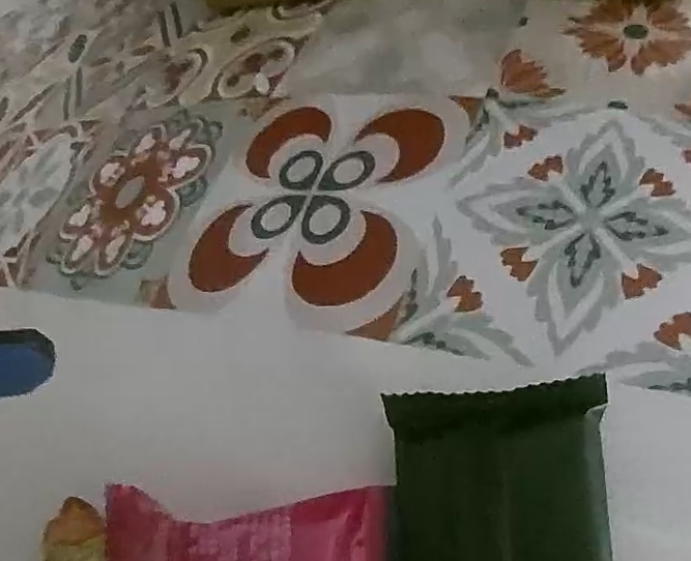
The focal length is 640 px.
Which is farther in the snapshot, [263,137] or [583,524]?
[263,137]

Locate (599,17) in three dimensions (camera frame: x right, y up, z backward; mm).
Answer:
(90, 109, -224)

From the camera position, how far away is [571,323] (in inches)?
6.15

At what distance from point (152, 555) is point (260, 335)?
2.86 inches

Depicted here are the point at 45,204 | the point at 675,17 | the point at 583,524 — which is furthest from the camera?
the point at 45,204

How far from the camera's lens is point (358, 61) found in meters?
0.250

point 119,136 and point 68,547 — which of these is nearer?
point 68,547

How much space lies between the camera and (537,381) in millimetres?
151

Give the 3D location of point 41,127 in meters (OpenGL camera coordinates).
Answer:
(-0.179, 0.095, -0.336)

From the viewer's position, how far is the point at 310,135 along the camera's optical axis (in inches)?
9.18

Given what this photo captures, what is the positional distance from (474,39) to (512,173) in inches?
3.02

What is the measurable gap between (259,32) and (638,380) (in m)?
0.240

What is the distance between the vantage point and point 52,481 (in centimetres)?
19.3

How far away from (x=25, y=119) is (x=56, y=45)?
0.089 meters

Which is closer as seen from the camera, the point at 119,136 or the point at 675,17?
the point at 675,17

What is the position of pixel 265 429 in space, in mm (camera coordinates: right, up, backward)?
(-23, -39, -171)

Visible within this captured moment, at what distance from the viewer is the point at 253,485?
6.43 inches

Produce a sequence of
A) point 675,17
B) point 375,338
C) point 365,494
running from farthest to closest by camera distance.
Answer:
1. point 675,17
2. point 375,338
3. point 365,494

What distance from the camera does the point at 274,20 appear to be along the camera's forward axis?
0.973ft

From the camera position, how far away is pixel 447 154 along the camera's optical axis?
0.204m

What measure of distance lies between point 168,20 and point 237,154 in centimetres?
16.4

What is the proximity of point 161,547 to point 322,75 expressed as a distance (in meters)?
0.187

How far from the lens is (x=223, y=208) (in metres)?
0.227
